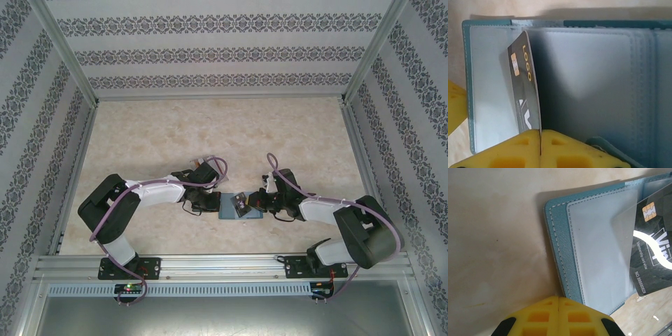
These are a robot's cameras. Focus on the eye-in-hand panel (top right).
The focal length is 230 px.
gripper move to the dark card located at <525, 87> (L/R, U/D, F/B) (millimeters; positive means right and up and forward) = -8, +9, +26
